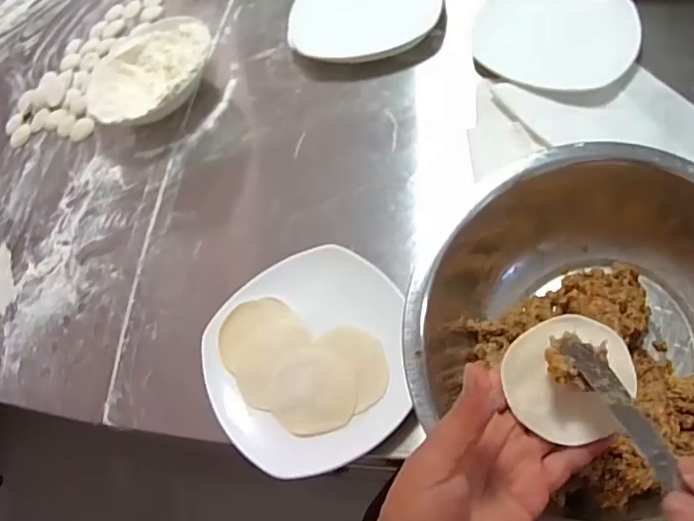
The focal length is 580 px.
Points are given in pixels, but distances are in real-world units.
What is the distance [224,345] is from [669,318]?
14.61 inches

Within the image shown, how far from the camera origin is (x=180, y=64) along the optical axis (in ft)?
2.031

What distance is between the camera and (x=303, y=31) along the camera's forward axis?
2.090 ft

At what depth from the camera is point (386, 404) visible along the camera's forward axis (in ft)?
1.430

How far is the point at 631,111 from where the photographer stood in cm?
49.8

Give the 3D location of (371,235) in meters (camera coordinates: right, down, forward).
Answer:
(0.022, -0.023, 0.516)

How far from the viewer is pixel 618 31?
53.0cm

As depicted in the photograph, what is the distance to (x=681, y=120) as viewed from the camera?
477 mm

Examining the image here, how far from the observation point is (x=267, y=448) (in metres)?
0.432

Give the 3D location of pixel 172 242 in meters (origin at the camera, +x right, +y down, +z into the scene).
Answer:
(-0.179, -0.018, 0.575)

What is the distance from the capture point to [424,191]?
517 millimetres

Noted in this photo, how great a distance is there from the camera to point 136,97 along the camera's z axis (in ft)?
2.019

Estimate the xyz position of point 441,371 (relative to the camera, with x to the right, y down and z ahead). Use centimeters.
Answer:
(6.9, 8.2, 42.0)
